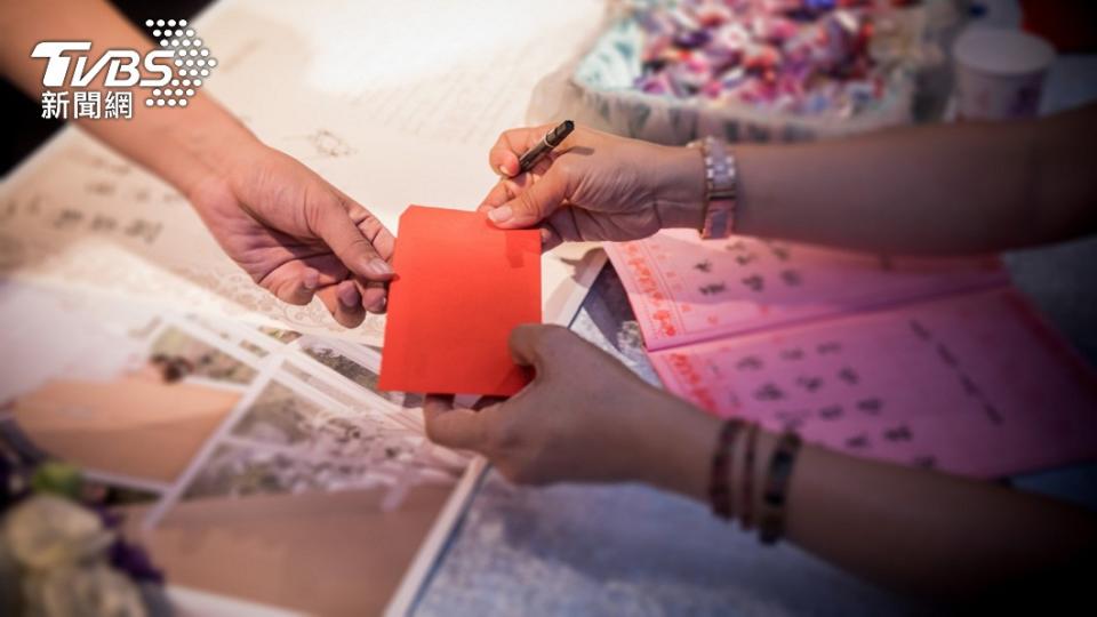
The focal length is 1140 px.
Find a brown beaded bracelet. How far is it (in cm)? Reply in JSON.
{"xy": [777, 488], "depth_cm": 58.8}
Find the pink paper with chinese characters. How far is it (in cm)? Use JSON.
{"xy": [770, 285], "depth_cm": 68.5}
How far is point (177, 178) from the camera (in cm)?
69.4
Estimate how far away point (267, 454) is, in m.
0.615
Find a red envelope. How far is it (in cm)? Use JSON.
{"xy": [458, 304], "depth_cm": 69.4}
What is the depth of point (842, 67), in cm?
90.9
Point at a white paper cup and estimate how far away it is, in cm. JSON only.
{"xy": [999, 73], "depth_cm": 69.6}
